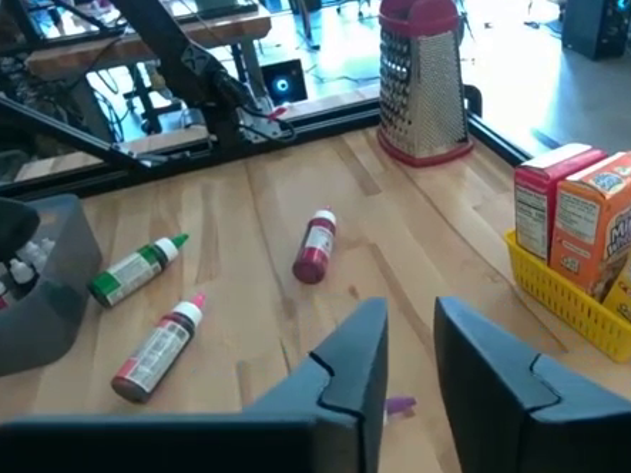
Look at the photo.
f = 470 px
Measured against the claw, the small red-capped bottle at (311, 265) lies left.
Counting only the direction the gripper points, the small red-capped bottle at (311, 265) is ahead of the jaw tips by 34.4cm.
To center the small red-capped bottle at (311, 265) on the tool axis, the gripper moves 7.8cm to the left and 13.7cm down.
